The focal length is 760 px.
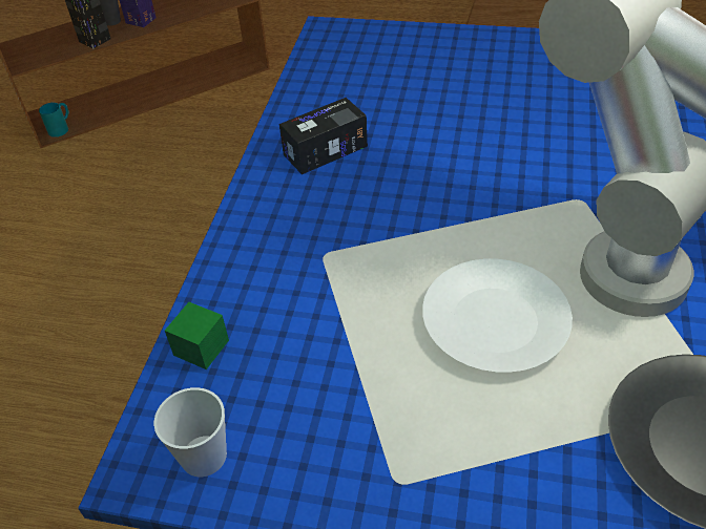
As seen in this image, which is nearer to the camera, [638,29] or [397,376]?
[638,29]

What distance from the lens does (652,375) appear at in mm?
936

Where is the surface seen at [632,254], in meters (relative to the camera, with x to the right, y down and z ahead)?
(0.360, -0.013, 0.984)

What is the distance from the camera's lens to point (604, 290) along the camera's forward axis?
1.014 metres

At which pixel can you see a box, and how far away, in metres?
[324, 135], 1.228 metres

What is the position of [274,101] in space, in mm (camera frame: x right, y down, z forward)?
(-145, -302, 1405)

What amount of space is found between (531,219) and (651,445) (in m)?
0.395

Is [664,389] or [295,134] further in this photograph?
[295,134]

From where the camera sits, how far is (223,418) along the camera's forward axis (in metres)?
0.840

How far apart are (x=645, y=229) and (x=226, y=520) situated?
1.962ft

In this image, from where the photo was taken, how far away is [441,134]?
131.2cm

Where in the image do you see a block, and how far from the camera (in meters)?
(196, 335), 0.963 meters

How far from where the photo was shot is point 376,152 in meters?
1.286

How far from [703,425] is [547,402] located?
0.177m

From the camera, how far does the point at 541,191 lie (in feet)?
3.937

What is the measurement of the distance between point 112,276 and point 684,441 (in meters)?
1.622

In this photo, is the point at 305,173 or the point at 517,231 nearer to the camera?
the point at 517,231

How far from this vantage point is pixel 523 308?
1.034m

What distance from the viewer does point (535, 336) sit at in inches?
39.34
